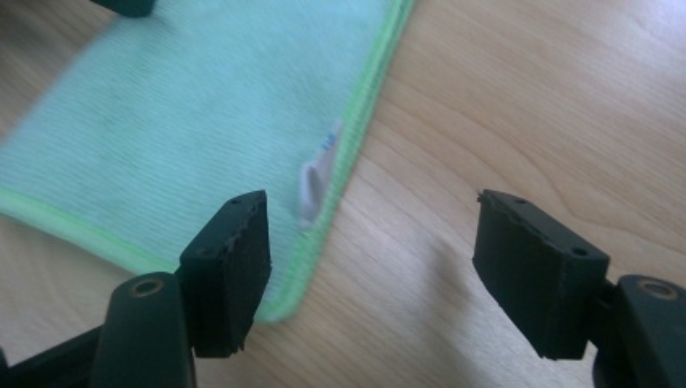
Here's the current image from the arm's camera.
I'd like the distance from the camera to the surface at (133, 251). Use millimeters. No need to be exact. -> Around 112 mm.
I'd like the distance from the camera to the surface at (533, 282). Use millimeters. No need to be exact. -> Around 73 mm.
I'd like the distance from the camera to the surface at (330, 49). Use millimeters. No need to be exact. -> Around 152 mm.
I'd like the distance from the camera to the surface at (76, 236). Use millimeters. No need to be exact. -> Around 121 mm.
I'd like the distance from the camera to the surface at (647, 228). Use millimeters. No need to be exact. -> Around 125 mm.
I'd like the distance from the camera to the surface at (109, 194). Use millimeters. No need to be exact. -> Around 129 mm.
